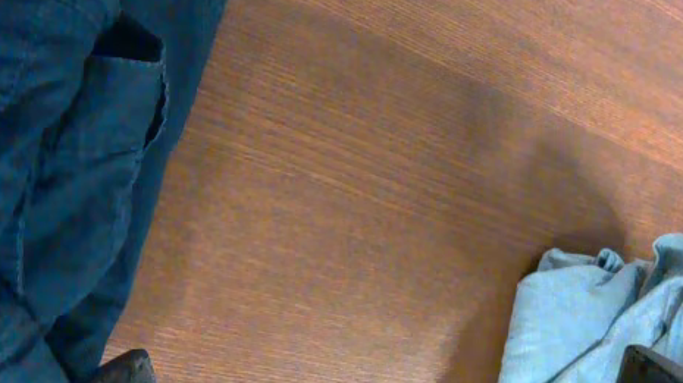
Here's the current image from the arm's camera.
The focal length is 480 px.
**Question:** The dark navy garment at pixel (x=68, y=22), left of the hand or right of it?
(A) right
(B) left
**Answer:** B

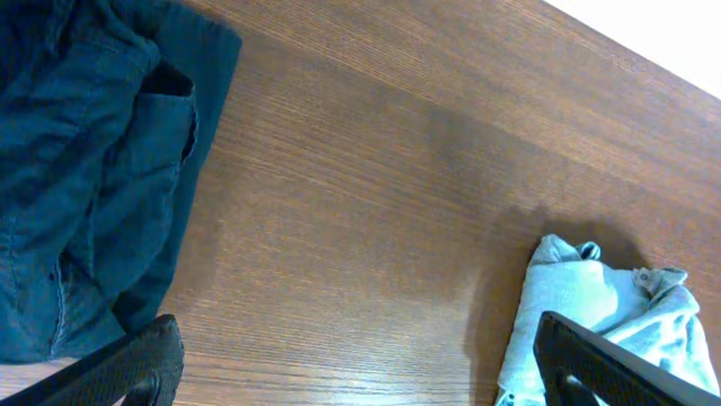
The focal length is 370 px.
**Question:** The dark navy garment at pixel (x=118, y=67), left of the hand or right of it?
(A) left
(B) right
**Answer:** A

